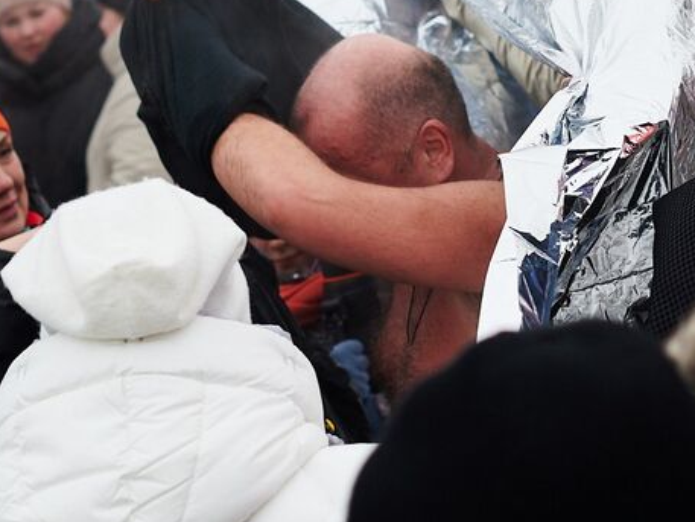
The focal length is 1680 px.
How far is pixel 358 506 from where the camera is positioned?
3.84ft

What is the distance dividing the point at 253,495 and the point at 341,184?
2.03 ft

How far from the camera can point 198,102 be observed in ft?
8.11

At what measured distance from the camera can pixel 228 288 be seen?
2.02 m

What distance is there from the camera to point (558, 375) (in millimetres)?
1110

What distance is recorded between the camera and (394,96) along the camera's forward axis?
8.11 ft

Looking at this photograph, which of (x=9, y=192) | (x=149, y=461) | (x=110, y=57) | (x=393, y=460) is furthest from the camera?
(x=110, y=57)

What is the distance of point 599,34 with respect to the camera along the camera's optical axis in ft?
7.92

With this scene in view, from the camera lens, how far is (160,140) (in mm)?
2703

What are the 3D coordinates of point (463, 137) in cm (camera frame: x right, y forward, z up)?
(17, 250, 18)

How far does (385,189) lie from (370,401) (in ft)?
1.46

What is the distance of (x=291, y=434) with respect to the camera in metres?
1.91

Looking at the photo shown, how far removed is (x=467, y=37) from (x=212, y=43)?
0.45 m

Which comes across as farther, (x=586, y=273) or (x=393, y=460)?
(x=586, y=273)

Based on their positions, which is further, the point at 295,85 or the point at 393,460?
the point at 295,85

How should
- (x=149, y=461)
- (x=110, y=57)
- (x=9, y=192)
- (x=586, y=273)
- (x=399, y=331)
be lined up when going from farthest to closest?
(x=110, y=57), (x=9, y=192), (x=399, y=331), (x=586, y=273), (x=149, y=461)

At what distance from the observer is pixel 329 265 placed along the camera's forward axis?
8.72 feet

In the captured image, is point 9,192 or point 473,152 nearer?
point 473,152

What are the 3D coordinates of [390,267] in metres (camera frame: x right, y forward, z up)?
(0.06, 2.35, -0.01)

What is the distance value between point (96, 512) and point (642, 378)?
33.1 inches

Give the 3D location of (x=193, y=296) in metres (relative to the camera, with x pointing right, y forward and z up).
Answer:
(-0.17, 1.91, -0.04)

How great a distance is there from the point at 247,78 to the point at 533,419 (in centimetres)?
142

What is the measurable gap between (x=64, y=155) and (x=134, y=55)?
7.07 ft
